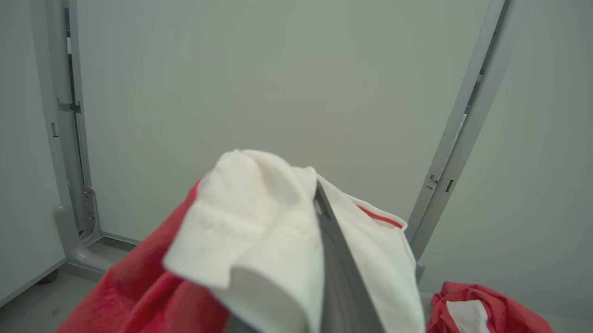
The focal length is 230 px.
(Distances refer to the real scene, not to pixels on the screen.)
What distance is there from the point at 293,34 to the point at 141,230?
0.74m

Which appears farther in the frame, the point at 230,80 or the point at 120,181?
the point at 120,181

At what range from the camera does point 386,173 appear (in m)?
0.59

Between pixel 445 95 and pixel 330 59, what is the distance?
0.28 meters

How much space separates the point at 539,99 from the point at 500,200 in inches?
10.31

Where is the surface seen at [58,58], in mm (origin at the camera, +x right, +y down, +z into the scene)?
(-588, -266, 526)

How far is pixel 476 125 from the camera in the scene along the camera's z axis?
0.54 metres

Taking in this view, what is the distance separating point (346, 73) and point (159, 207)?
2.176ft

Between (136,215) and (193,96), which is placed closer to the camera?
(193,96)

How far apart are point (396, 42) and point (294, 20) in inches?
9.09

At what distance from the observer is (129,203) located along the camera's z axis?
0.70 metres

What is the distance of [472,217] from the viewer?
0.60m

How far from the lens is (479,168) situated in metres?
0.56

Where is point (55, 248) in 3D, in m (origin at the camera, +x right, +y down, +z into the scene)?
(-0.651, 0.224, 0.579)

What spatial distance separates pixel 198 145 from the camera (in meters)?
0.62

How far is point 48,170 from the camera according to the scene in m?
0.53

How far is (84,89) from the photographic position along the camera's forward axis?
0.60 metres

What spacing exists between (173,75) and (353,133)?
0.47m

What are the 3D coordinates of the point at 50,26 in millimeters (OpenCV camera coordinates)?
(-564, -320, 481)

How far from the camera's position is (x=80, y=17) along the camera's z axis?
0.54 metres

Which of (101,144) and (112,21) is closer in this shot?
(112,21)
